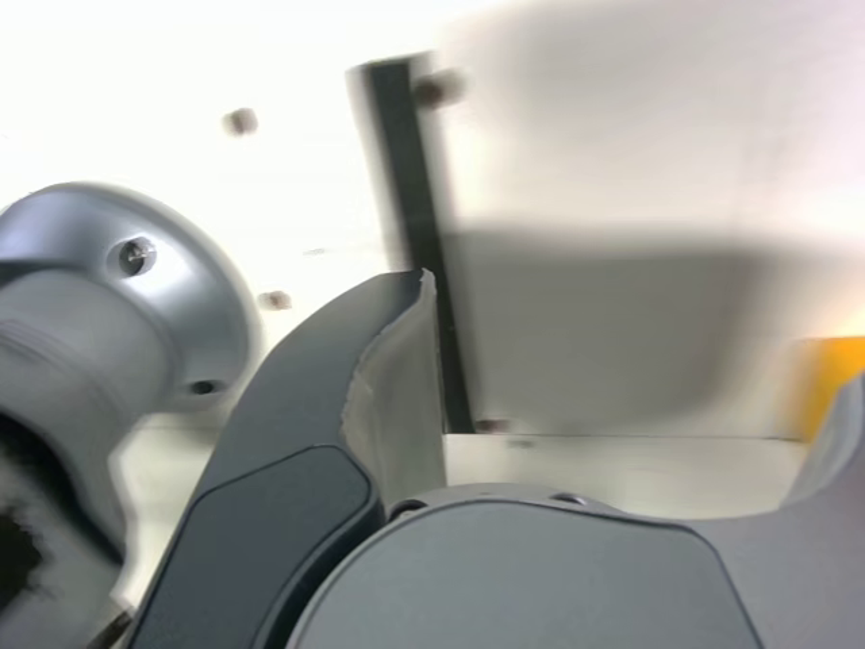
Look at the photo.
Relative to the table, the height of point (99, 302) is 3.3 centimetres.
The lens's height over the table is 15.7 centimetres.
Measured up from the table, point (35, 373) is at 6.7 centimetres.
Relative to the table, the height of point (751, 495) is 0.0 centimetres.
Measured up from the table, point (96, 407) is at 6.2 centimetres.
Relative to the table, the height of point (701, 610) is 13.0 centimetres.
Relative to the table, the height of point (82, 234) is 1.7 centimetres.
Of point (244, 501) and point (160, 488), point (160, 488) is lower.
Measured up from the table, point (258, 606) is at 13.3 centimetres.
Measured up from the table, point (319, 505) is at 12.0 centimetres.
